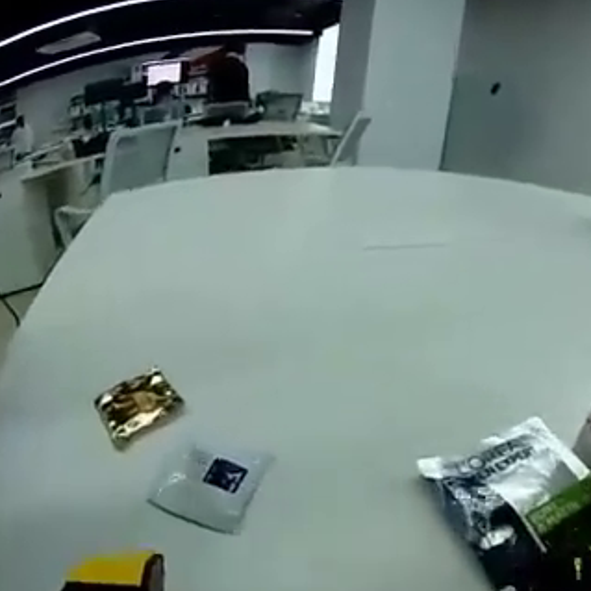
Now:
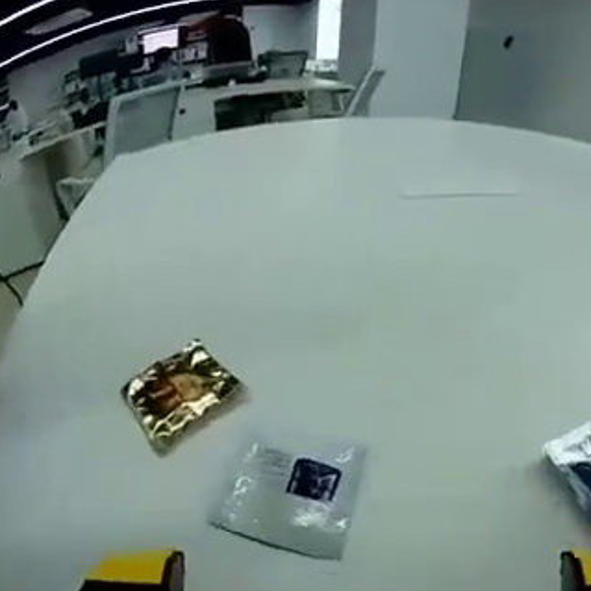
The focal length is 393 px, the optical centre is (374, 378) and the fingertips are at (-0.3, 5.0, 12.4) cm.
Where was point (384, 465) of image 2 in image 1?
[283, 469]
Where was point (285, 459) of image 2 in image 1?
[207, 458]
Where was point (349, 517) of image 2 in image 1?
[246, 505]
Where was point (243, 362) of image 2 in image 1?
[190, 385]
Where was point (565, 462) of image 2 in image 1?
[439, 477]
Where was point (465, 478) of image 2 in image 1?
[349, 484]
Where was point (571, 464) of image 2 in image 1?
[445, 479]
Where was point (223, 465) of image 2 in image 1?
[162, 461]
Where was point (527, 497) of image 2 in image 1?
[400, 503]
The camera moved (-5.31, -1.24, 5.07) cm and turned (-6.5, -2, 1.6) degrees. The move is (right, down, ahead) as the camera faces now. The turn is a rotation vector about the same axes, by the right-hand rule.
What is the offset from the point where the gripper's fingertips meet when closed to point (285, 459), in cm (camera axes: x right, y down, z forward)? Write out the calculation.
Same point in image 1: (207, 458)
Lens distortion: too large to triangulate
Estimated depth ≈ 19.1 cm
Right of the camera ≈ -4.5 cm
Down from the camera ≈ 4.0 cm
From the fingertips = (right, down, depth) - fingertips = (-4.5, 4.0, 19.1) - (-0.3, 5.0, 12.4) = (-4.2, -1.0, 6.7) cm
Between the fingers? no
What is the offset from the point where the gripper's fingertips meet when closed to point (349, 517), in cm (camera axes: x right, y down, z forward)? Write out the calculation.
Same point in image 1: (246, 505)
Lens distortion: too large to triangulate
Estimated depth ≈ 17.2 cm
Right of the camera ≈ -1.2 cm
Down from the camera ≈ 6.4 cm
From the fingertips = (right, down, depth) - fingertips = (-1.2, 6.4, 17.2) - (-0.3, 5.0, 12.4) = (-0.9, 1.4, 4.8) cm
Between the fingers? no
